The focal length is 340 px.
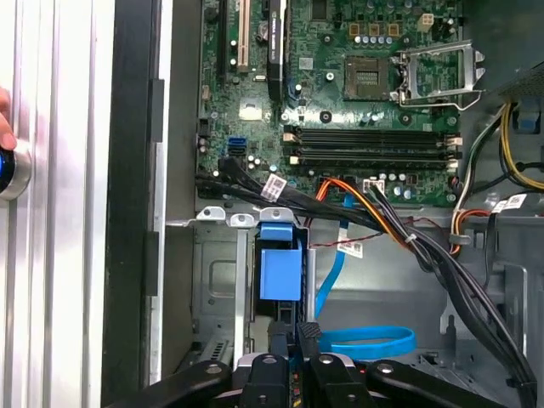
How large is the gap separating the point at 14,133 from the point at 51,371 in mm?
247

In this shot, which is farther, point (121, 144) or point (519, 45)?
point (519, 45)

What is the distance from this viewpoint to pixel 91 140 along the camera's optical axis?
0.343 metres

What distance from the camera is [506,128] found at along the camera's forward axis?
29.0 centimetres

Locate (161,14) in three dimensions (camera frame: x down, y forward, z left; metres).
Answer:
(-0.098, 0.169, 0.055)

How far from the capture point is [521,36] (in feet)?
0.801

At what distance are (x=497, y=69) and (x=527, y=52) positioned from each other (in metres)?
0.031

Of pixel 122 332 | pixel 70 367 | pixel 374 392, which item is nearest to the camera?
pixel 374 392

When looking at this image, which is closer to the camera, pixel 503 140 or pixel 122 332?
pixel 122 332

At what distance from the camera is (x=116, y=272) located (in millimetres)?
160

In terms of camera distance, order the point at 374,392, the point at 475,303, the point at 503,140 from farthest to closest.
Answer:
1. the point at 503,140
2. the point at 475,303
3. the point at 374,392

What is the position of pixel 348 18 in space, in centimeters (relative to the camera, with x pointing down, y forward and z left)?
(-18.1, 32.0, -7.5)

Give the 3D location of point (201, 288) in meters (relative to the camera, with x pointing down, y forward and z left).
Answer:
(0.079, 0.331, 0.067)

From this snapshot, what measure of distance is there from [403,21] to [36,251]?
1.403ft

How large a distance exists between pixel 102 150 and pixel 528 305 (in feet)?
1.259

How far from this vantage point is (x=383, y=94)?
12.36 inches

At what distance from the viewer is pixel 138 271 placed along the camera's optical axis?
16.0 cm

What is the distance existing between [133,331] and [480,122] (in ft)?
1.125

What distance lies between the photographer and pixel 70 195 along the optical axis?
343mm

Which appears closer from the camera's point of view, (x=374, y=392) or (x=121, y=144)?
(x=374, y=392)

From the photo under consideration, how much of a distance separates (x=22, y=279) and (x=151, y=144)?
282mm

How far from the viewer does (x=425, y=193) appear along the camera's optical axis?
12.36 inches

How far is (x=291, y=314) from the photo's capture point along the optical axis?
0.584ft
